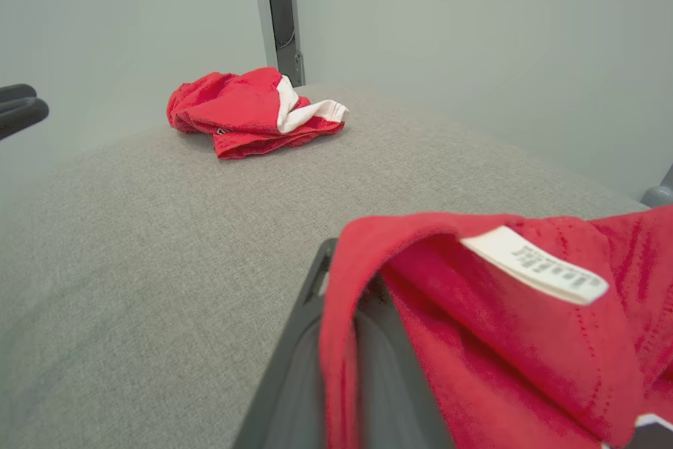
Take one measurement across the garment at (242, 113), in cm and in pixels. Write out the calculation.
Physical size ≈ 19.0 cm
Opposite edges: (168, 120), (342, 104)
Size in pixels = √((342 − 168)² + (120 − 104)²) = 175 px
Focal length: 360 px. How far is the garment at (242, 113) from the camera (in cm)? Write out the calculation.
Depth = focal length × physical size / size in pixels = 360 × 19.0 / 175 = 39.1 cm
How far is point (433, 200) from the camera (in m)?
0.296
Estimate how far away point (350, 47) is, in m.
0.950
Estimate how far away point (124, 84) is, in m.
0.749
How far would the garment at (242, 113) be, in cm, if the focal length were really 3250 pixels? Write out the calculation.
Depth = focal length × physical size / size in pixels = 3250 × 19.0 / 175 = 352.9 cm
